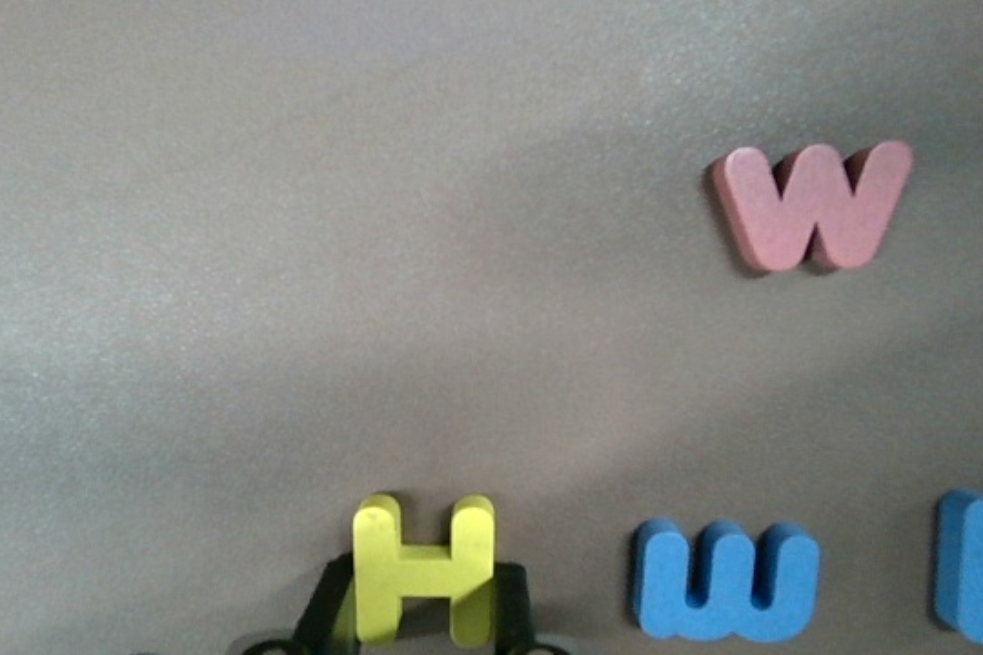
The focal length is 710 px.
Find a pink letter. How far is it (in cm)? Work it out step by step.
Position in the image: (829, 204)
Edge pixels: (725, 210), (896, 202)
Apparent span = √((896 - 725)² + (210 - 202)²) = 171 px
Real span ≈ 3.3 cm
Depth = focal length · real span / apparent span = 710 · 3.3 / 171 = 13.7 cm
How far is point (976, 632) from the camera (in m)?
0.148
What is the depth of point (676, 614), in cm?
14.9
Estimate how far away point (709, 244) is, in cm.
14.5
